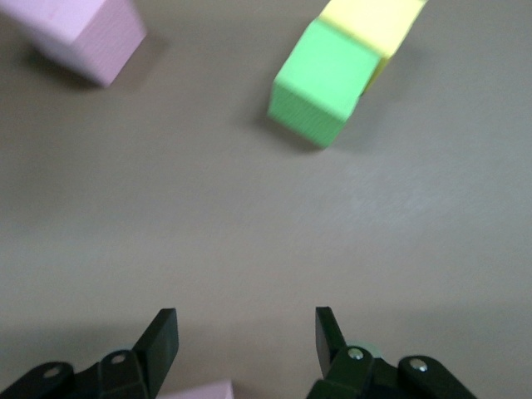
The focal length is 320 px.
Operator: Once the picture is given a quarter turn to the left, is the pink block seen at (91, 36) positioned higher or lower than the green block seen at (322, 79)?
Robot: lower
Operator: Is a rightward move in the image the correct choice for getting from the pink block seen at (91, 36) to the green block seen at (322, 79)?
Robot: yes
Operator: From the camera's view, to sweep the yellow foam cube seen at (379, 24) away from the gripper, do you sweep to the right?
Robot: yes
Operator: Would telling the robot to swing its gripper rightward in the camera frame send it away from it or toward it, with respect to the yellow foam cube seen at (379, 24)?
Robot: toward it
